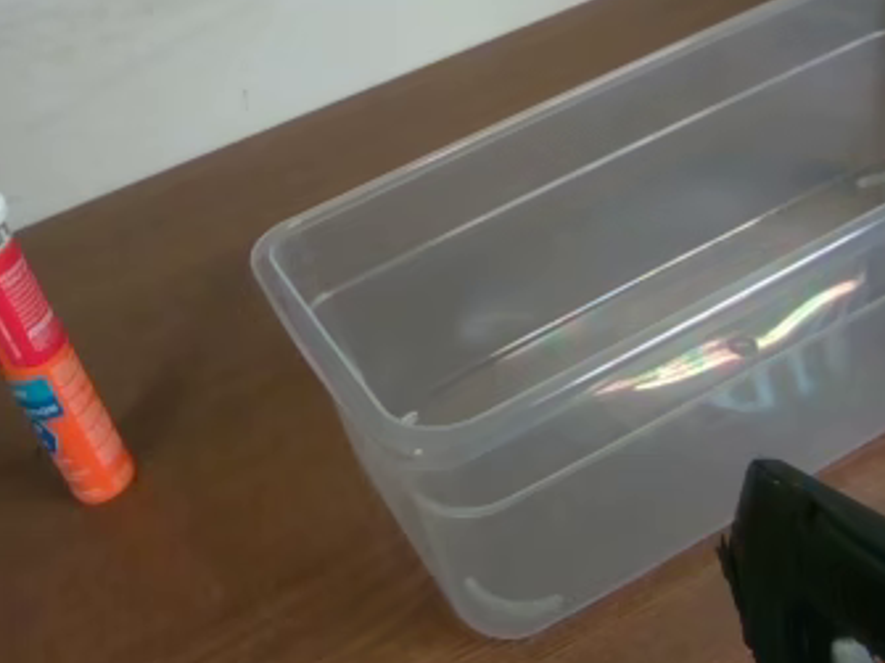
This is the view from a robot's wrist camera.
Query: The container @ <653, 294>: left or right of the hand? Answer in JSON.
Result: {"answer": "right"}
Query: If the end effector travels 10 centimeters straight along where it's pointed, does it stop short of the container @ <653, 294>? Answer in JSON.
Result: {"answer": true}
